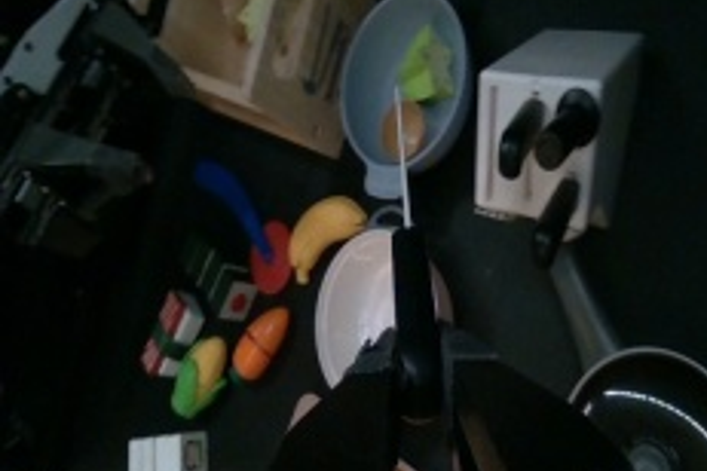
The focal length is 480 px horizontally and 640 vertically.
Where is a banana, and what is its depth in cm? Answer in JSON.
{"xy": [329, 221], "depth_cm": 48.2}
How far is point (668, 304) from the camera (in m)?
0.359
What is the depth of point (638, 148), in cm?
37.8
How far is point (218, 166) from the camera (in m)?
0.590
